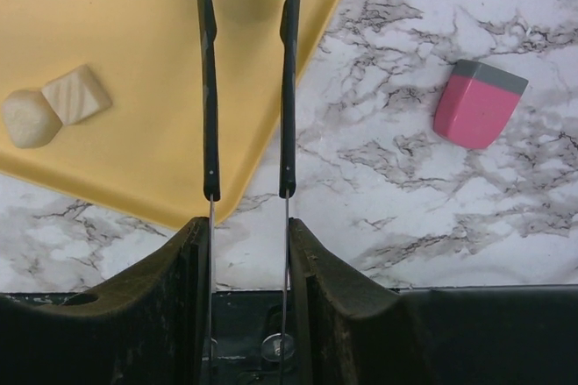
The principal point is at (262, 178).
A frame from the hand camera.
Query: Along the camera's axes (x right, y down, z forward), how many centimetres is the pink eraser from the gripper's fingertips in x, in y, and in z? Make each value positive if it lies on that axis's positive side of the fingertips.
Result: 14.4, -7.4, 8.8
